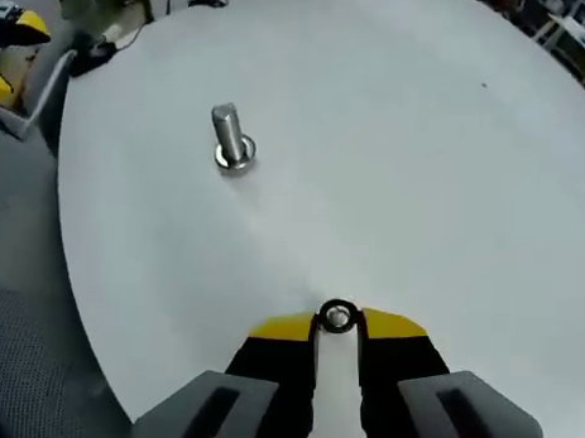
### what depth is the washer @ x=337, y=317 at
That's 12.2 cm.

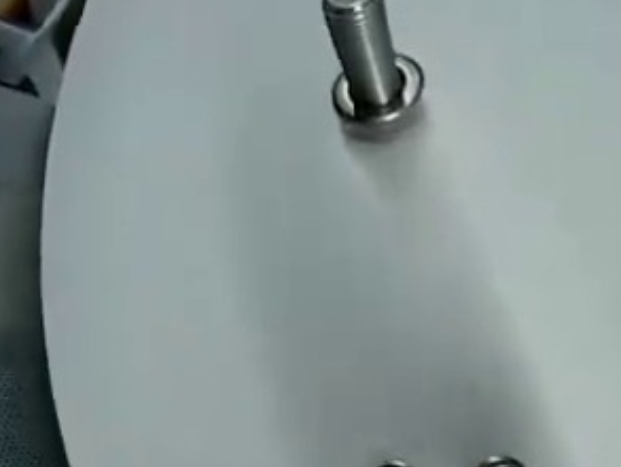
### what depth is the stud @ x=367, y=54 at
That's 14.4 cm.

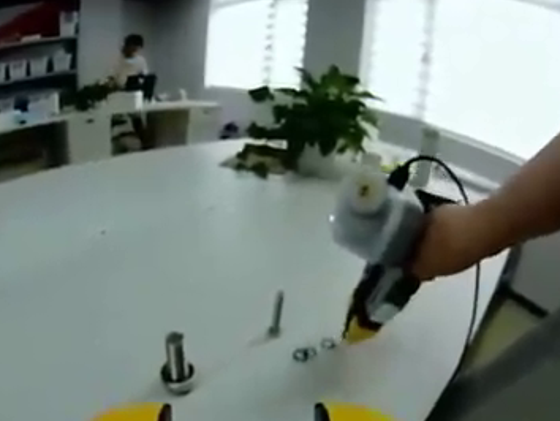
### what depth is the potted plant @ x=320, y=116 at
That's 94.0 cm.

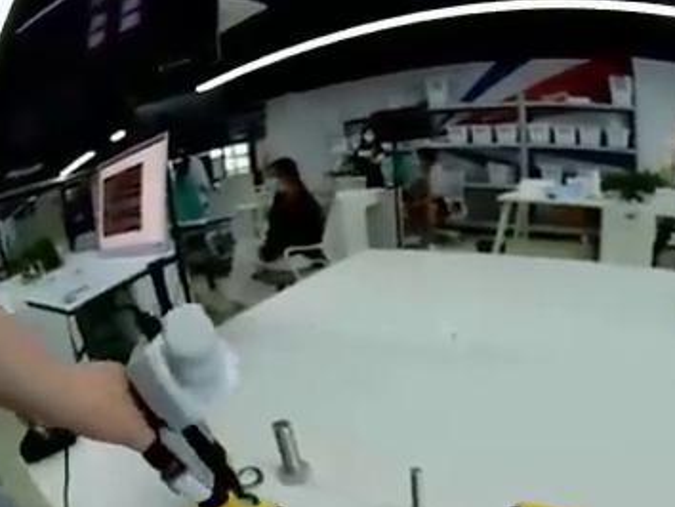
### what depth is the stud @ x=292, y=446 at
That's 35.3 cm.

